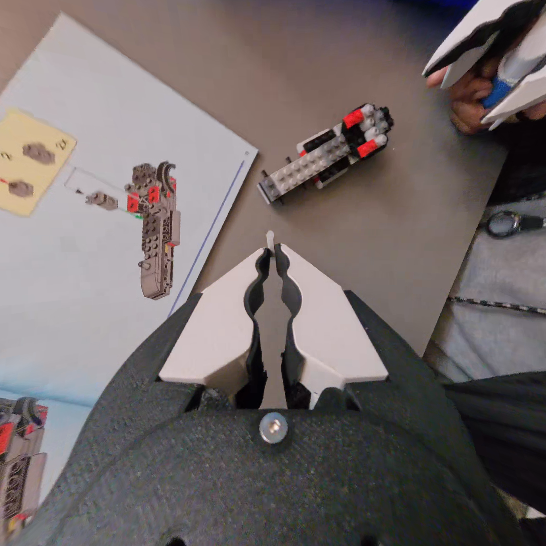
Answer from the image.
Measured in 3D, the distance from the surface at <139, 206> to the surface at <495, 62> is 321 millimeters.
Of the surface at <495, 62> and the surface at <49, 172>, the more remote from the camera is the surface at <495, 62>.
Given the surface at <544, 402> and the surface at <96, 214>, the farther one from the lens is the surface at <544, 402>.
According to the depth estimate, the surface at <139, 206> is 142 millimeters from the camera.
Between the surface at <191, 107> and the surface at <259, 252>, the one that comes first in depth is the surface at <259, 252>.
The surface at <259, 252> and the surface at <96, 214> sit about 99 millimeters from each other.
